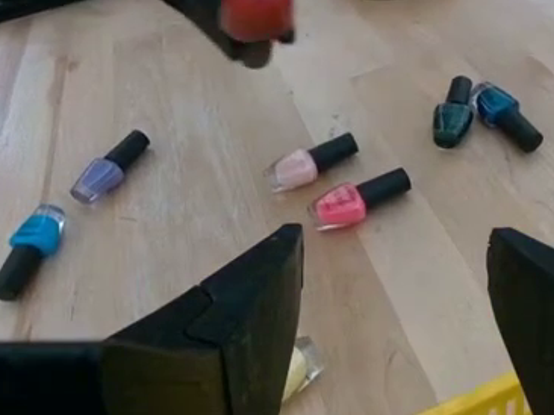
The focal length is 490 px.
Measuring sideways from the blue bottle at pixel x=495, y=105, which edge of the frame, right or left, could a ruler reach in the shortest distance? right
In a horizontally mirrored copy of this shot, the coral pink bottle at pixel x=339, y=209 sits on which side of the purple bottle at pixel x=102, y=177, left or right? left
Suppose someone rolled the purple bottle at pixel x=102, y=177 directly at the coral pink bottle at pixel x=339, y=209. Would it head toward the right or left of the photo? right
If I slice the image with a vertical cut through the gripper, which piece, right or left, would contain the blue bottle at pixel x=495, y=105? right
